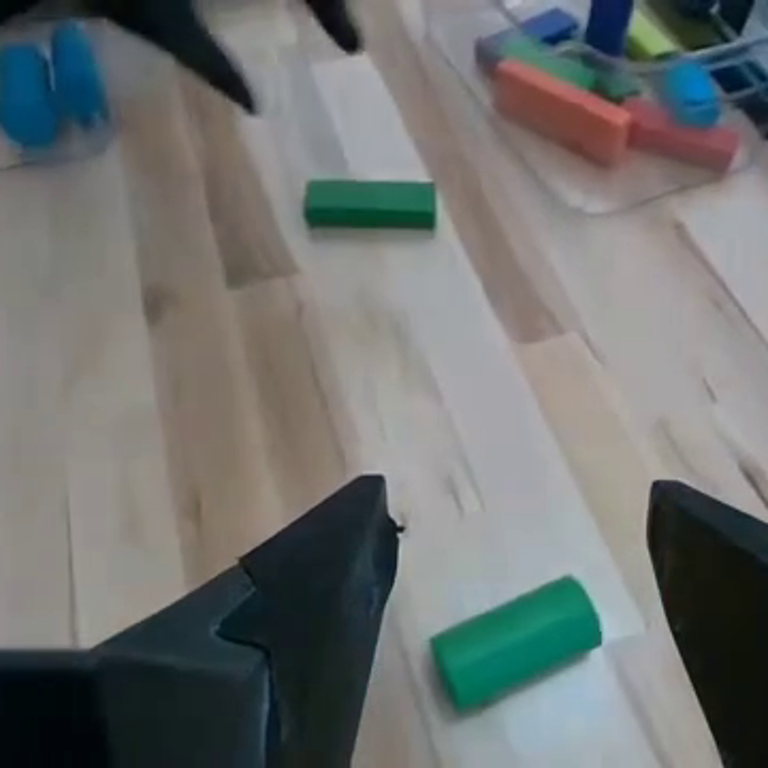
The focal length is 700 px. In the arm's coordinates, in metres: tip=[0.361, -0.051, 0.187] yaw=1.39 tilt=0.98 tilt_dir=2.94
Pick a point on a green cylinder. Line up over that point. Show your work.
Green cylinder: at (513, 636)
Where the gripper would land: (474, 722)
Offset right in the image: about 0.014 m
Offset up in the image: about 0.024 m
Image right, in the arm's axes = (cos(yaw), sin(yaw)) = (cos(1.39), sin(1.39)) = (0.180, 0.984)
Image up, in the arm's axes = (-sin(yaw), cos(yaw)) = (-0.984, 0.180)
Move = offset right * image right + offset up * image up = 0.014 * (0.180, 0.984) + 0.024 * (-0.984, 0.180) = (-0.021, 0.018) m
Goal = tip + move = (0.361, -0.051) + (-0.021, 0.018) = (0.340, -0.033) m
Distance to move = sqrt((-0.021)^2 + 0.018^2) = 0.028 m
Lined up already (within 0.02 m)? 0.028 >= 0.02, so no
